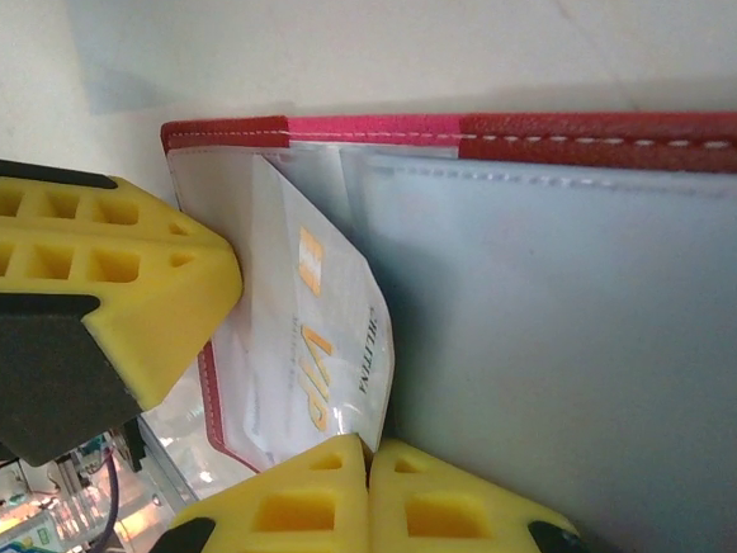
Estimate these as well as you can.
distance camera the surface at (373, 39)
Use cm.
About 7.6 centimeters from the camera.
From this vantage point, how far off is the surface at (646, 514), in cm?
It's roughly 6.6 centimeters from the lens.
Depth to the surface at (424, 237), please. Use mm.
Maybe 81 millimeters.
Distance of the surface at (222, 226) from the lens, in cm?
Somewhere near 13.0 centimeters.
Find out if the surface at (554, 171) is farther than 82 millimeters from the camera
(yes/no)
No
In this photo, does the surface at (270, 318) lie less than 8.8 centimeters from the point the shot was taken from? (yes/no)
No
